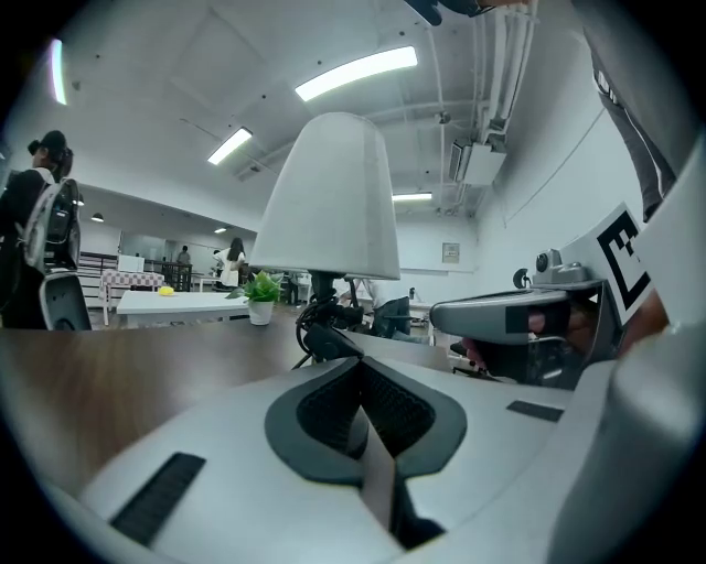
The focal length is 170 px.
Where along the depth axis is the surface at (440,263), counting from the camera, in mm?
I'd estimate 3954 mm.
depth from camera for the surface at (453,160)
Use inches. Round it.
The camera is 74 in from the surface at (453,160).
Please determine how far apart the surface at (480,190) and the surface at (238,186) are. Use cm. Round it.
About 533 cm.
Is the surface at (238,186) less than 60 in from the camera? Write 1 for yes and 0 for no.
0
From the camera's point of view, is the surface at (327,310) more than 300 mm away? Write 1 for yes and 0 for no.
0
